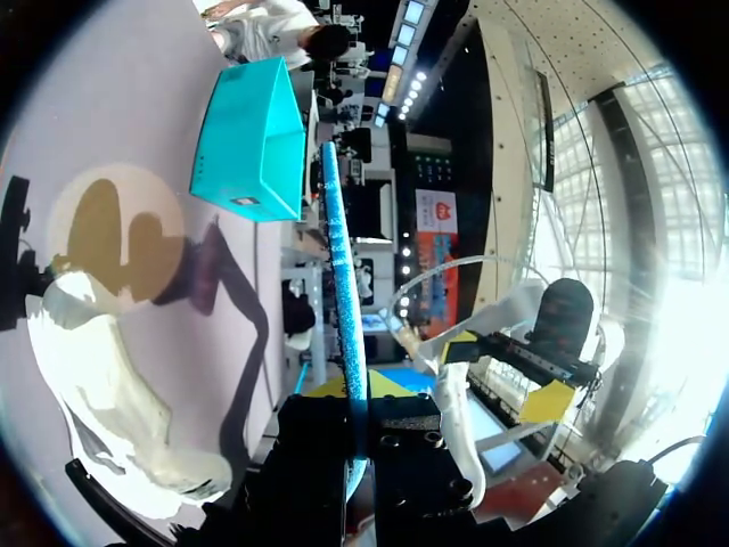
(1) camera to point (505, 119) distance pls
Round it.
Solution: 428 centimeters.
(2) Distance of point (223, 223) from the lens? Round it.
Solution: 47 centimeters.
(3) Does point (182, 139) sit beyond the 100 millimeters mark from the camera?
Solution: Yes.
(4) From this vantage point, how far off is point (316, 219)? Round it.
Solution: 258 centimeters.
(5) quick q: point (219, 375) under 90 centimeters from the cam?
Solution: Yes.
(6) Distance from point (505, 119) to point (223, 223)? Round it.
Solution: 671 centimeters.
